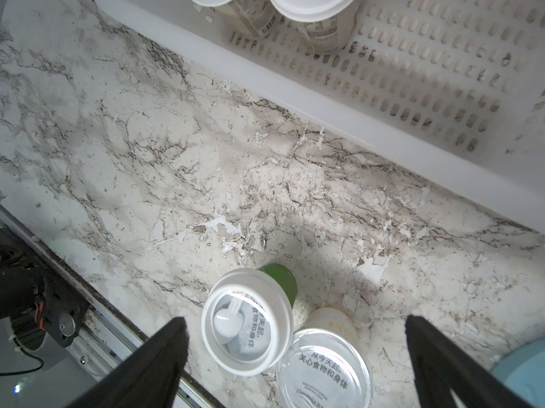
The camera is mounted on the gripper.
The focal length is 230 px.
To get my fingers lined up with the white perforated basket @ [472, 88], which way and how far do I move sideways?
Probably 14.5cm right.
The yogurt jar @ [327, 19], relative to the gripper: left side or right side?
right
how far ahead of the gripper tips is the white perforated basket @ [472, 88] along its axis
The white perforated basket @ [472, 88] is 14.3cm ahead.
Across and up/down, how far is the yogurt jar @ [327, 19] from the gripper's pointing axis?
The gripper should go 2.2cm right and 12.1cm up.
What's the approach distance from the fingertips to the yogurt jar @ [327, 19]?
Approx. 12.4cm.
